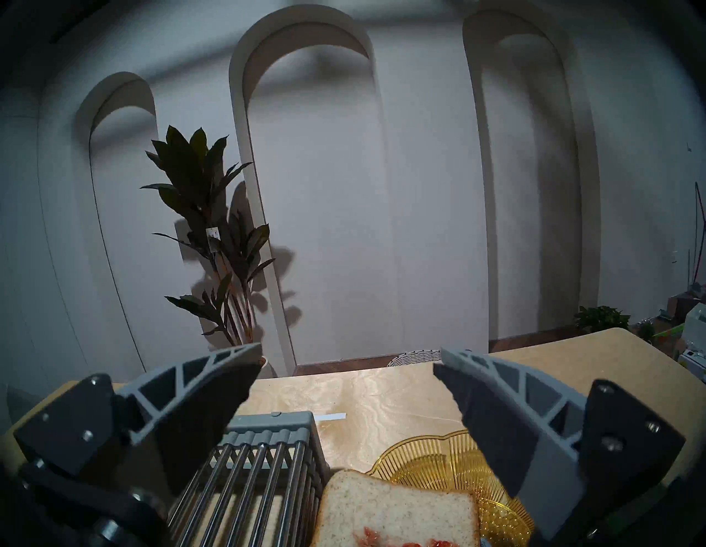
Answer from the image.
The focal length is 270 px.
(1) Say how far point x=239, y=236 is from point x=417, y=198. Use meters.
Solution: That's roughly 0.99m.
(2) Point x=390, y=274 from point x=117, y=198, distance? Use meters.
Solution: Roughly 1.98m in a straight line.
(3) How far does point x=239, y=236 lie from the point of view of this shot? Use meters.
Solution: 1.44m, roughly.
